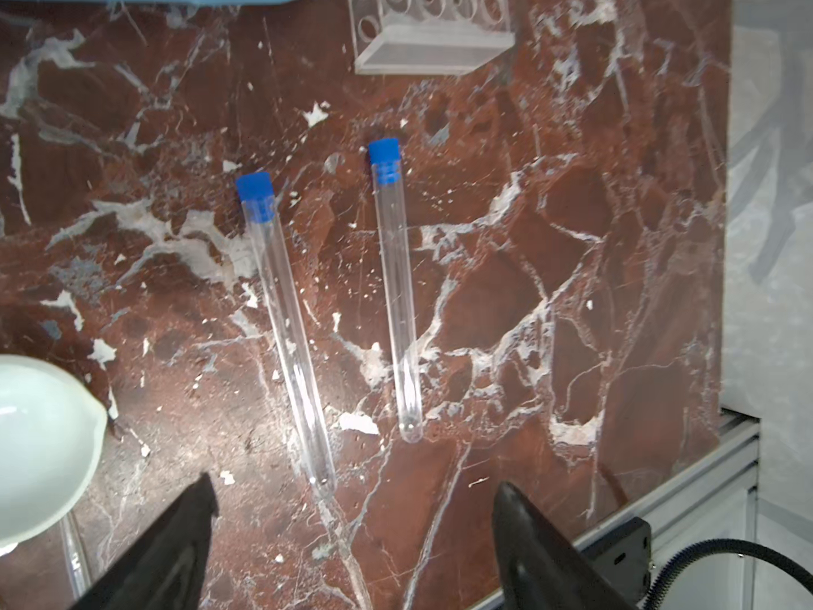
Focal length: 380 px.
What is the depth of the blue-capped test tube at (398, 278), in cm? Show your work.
Real size: about 16.4 cm
Endpoints: (383, 139), (416, 442)
Size in pixels = sqrt((416 - 383)^2 + (442 - 139)^2) = 305 px
Depth = focal length * real size / size in pixels = 380 * 16.4 / 305 = 20.4 cm
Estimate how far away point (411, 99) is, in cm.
21.5
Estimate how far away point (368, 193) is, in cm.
20.8
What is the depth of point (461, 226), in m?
0.236
